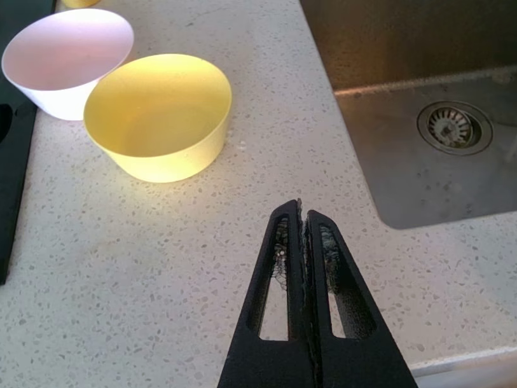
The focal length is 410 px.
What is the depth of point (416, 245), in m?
0.311
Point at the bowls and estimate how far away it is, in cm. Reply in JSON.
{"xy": [156, 115], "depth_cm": 38.6}
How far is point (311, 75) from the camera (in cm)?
41.8
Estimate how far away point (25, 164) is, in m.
0.370
